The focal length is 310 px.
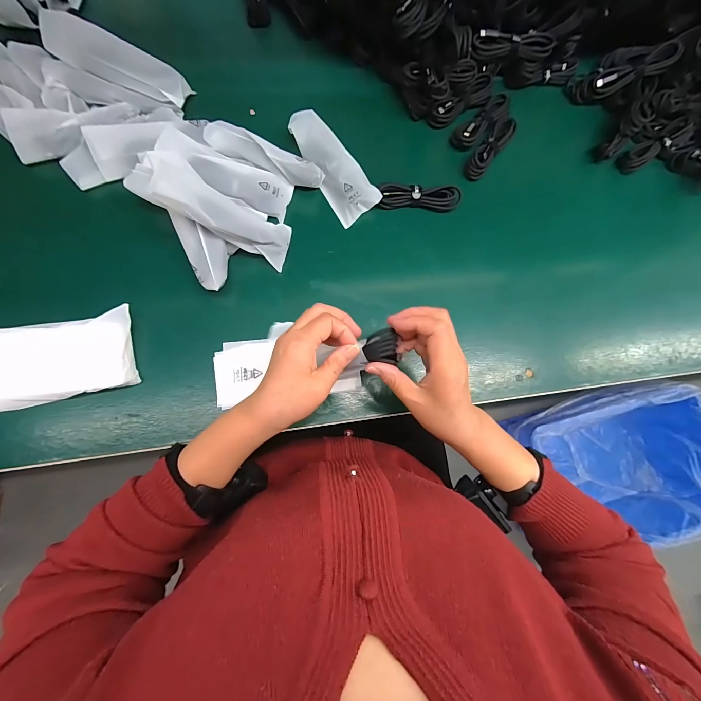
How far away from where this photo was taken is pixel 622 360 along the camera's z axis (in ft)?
1.380

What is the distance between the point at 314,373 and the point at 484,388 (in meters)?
0.236

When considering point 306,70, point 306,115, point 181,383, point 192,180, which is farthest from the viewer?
point 306,70

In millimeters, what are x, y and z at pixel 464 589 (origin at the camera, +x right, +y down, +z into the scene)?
(69, 144, 187)

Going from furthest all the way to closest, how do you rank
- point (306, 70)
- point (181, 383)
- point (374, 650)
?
point (306, 70), point (181, 383), point (374, 650)

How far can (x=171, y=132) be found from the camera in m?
0.357

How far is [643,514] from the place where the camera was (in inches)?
38.58

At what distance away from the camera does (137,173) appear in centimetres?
34.8

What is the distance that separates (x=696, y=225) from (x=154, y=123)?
0.785m

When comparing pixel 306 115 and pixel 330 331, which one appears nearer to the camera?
pixel 330 331

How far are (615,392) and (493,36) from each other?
1093 millimetres

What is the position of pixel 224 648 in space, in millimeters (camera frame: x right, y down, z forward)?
(-63, 150, 156)

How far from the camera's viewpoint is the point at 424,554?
0.668 feet

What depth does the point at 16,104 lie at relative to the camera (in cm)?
36.0

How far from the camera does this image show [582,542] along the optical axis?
290mm

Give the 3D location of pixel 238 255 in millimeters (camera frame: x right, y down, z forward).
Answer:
(-141, -120, 392)

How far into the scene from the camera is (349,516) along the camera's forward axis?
0.214 meters

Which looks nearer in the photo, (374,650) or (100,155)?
(374,650)

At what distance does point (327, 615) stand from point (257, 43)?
669 mm

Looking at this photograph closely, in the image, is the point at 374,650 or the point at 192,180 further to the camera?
the point at 192,180

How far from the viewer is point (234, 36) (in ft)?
1.500

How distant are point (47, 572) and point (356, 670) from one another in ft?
0.794

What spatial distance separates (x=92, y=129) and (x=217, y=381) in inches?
12.49
